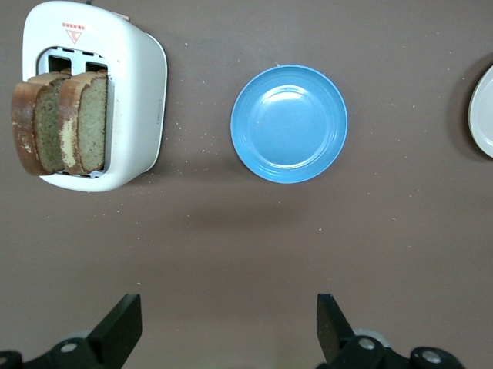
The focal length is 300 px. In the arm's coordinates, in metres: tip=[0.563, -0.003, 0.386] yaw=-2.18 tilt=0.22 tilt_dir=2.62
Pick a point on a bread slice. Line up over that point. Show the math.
Bread slice: pixel (35, 99)
Going straight down, the gripper lands at: (238, 157)
Gap right in the image ≈ -0.191 m
Gap up in the image ≈ 0.108 m
Image right, in the arm's axes = (cos(yaw), sin(yaw)) = (cos(-2.18), sin(-2.18)) = (-0.572, -0.820)
Image up, in the arm's axes = (-sin(yaw), cos(yaw)) = (0.820, -0.572)
Move = gap right × image right + gap up × image up = -0.191 × (-0.572, -0.820) + 0.108 × (0.820, -0.572) = (0.198, 0.095) m
Goal = tip + move = (0.563, -0.003) + (0.198, 0.095) = (0.761, 0.092) m
Distance to move = √(0.198² + 0.095²) = 0.220 m
Lined up before the move (within 0.02 m)? 0.220 ≥ 0.02, so no
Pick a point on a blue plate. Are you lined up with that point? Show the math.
Blue plate: pixel (290, 114)
Going straight down, the gripper lands at: (238, 157)
Gap right in the image ≈ 0.091 m
Gap up in the image ≈ 0.074 m
Image right, in the arm's axes = (cos(yaw), sin(yaw)) = (cos(-2.18), sin(-2.18)) = (-0.572, -0.820)
Image up, in the arm's axes = (-sin(yaw), cos(yaw)) = (0.820, -0.572)
Move = gap right × image right + gap up × image up = 0.091 × (-0.572, -0.820) + 0.074 × (0.820, -0.572) = (0.009, -0.117) m
Goal = tip + move = (0.563, -0.003) + (0.009, -0.117) = (0.572, -0.120) m
Distance to move = √(0.009² + (-0.117)²) = 0.117 m
Lined up (within 0.02 m)? 0.117 ≥ 0.02, so no
